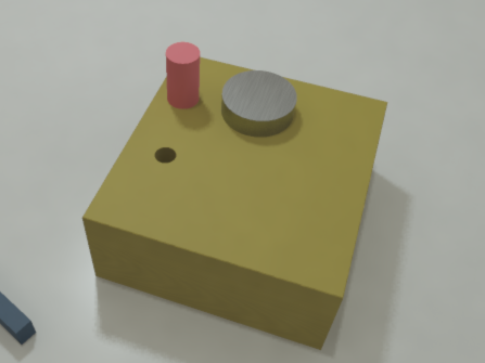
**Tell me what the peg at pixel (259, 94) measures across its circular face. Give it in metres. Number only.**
0.052

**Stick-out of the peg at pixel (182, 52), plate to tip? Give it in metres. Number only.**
0.041

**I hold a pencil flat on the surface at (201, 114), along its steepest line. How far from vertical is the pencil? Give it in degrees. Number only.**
90

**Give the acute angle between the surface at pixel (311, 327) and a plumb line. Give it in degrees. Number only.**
0

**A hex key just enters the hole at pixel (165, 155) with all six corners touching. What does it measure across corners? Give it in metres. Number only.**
0.014

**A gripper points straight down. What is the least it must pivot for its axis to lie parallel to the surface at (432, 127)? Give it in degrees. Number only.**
90

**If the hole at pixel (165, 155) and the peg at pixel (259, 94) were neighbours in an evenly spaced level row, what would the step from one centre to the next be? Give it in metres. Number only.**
0.077

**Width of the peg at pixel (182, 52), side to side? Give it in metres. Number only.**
0.023

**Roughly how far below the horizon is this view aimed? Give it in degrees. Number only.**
50

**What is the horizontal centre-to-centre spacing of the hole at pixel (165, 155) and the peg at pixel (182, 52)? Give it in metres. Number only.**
0.057

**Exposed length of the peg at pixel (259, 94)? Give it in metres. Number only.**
0.015

